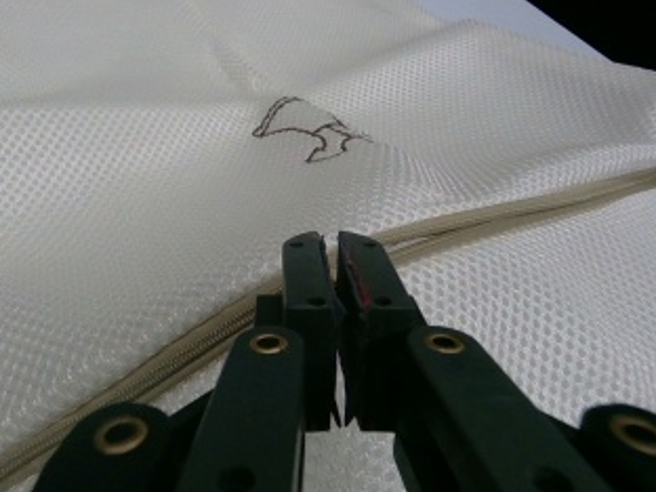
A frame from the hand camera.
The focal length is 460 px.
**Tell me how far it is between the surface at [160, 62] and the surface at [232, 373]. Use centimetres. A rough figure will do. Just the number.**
26

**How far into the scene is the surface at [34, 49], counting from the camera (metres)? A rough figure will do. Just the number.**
0.24

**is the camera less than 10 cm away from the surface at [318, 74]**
Nope

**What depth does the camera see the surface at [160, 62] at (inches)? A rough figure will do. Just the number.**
11

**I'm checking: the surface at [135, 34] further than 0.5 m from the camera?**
Nope

